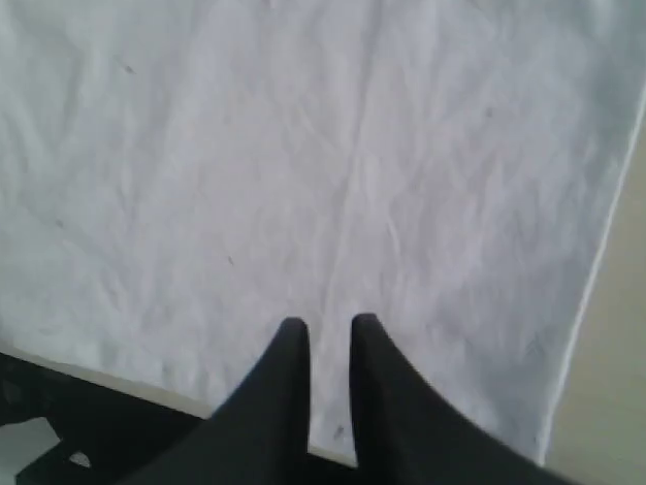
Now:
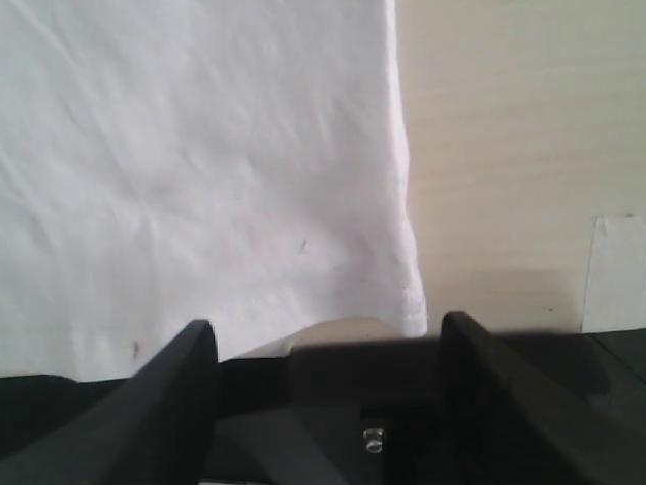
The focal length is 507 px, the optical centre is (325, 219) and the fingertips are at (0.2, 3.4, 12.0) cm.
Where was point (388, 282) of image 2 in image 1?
[522, 451]
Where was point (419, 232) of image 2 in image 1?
[552, 430]
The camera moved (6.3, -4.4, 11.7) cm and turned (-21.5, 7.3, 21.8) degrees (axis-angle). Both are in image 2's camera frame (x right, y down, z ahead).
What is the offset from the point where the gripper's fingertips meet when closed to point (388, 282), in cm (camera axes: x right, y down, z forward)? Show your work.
Match in image 1: (522, 451)
Lens distortion: small
Corrected for the turn = (522, 451) rotated by (21.5, -7.3, -21.8) degrees = (471, 179)
Shift in y = 179 - 282 = -103 px
Pixels from centre = 179 - 219 = -40 px
Depth = (focal length * move down - pixels from centre * move ahead) / shift = (507 * (-4.4) - (-40) * 11.7) / (-103) = (-2230.8 - (-468)) / (-103) = -1762.8 / (-103) = 17.1 cm
Right of the camera = (x - centre x) * depth / focal length = (388 - 325) * 17.1 / 507 = 2.1 cm
Down from the camera = (y - centre y) * depth / focal length = (282 - 219) * 17.1 / 507 = 2.1 cm
From the fingertips = (right, down, depth) - fingertips = (2.1, 2.1, 17.1) - (0.2, 3.4, 12.0) = (1.9, -1.3, 5.1) cm
Between the fingers? no
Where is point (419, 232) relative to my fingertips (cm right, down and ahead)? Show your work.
Match in image 1: (552, 430)
Lens distortion: small
Corrected for the turn = (552, 430) rotated by (21.5, -7.3, -21.8) degrees = (491, 151)
Shift in y = 151 - 232 = -81 px
Pixels from centre = 151 - 219 = -68 px
Depth = (focal length * move down - pixels from centre * move ahead) / shift = (507 * (-4.4) - (-68) * 11.7) / (-81) = (-2230.8 - (-795.6)) / (-81) = -1435.2 / (-81) = 17.7 cm
Right of the camera = (x - centre x) * depth / focal length = (419 - 325) * 17.7 / 507 = 3.3 cm
Down from the camera = (y - centre y) * depth / focal length = (232 - 219) * 17.7 / 507 = 0.5 cm
From the fingertips = (right, down, depth) - fingertips = (3.3, 0.5, 17.7) - (0.2, 3.4, 12.0) = (3.1, -2.9, 5.7) cm
Between the fingers? no
